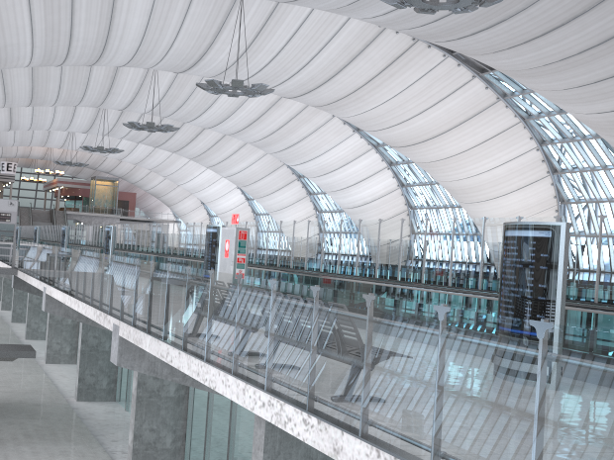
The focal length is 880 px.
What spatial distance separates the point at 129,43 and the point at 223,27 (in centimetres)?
528

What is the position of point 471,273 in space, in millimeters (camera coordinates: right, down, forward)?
(2981, 793, 16225)

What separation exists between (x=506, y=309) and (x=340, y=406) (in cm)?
442

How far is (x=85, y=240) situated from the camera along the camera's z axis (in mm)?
55004

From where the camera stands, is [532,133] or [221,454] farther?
[532,133]

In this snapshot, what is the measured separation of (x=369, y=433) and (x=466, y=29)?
3386 centimetres

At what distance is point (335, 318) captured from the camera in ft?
23.0

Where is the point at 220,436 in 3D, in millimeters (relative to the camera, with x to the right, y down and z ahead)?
(-2249, 5364, 22623)

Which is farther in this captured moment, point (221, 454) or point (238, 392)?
point (221, 454)

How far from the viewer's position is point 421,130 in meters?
55.9

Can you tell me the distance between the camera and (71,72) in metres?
62.0

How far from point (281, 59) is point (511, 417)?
47.0 meters

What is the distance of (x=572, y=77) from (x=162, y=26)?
68.6ft

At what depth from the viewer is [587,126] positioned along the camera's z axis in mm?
46376

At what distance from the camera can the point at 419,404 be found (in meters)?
5.77

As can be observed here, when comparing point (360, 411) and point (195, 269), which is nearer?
point (360, 411)

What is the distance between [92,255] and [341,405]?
11450mm

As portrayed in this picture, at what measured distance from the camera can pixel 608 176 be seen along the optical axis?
2054 inches

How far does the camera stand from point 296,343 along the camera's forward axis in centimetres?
766

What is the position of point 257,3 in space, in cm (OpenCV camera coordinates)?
(-257, -1183, 4583)

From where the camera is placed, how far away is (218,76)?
54364 millimetres

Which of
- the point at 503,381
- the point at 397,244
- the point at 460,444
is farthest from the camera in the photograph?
the point at 397,244

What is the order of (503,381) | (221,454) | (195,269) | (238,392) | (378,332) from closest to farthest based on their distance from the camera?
(503,381)
(378,332)
(238,392)
(195,269)
(221,454)
